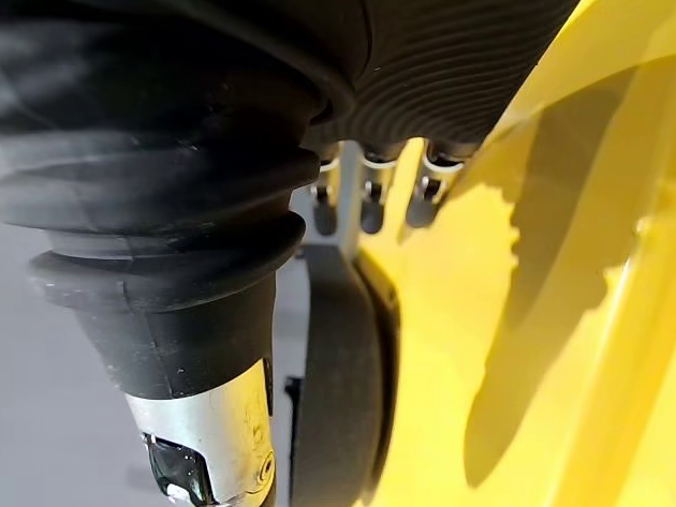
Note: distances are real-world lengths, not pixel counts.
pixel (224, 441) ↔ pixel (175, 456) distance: 1.2cm
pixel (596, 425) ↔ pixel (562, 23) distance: 11.0cm
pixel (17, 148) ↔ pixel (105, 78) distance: 2.0cm
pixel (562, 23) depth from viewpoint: 7.0cm
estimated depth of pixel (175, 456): 7.8cm
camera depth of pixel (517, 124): 14.0cm
